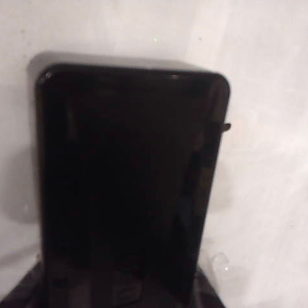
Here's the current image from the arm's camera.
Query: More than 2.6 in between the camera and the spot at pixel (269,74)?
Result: Yes
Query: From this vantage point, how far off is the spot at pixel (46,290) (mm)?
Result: 83 mm
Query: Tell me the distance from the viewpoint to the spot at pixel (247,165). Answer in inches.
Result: 4.9 in
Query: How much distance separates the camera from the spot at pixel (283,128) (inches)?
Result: 4.9 in
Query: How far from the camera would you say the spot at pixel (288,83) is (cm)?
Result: 11.5 cm
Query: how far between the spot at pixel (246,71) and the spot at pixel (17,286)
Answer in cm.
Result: 10.1 cm
